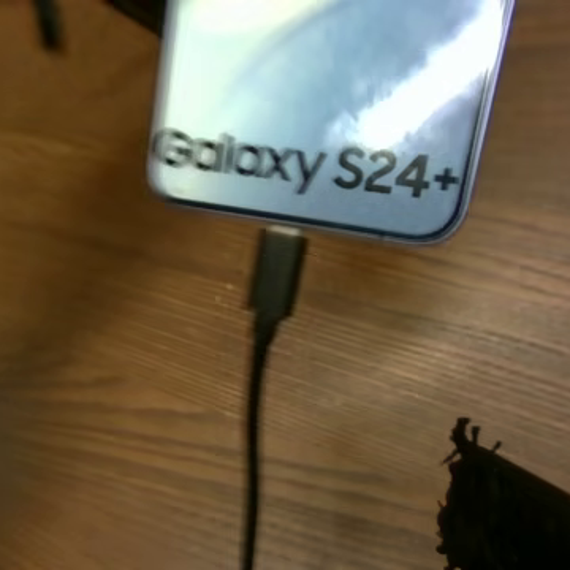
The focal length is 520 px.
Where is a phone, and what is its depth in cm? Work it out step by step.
Position in the image: (326, 95)
Edge pixels: (158, 86), (485, 124)
Span in the image = √((485 - 158)² + (124 - 86)²) = 329 px
Actual span ≈ 7.3 cm
Depth = focal length · actual span / span in the image = 520 · 7.3 / 329 = 11.5 cm
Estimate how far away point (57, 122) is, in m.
0.42
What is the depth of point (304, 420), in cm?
30.3
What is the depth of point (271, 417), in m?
0.31
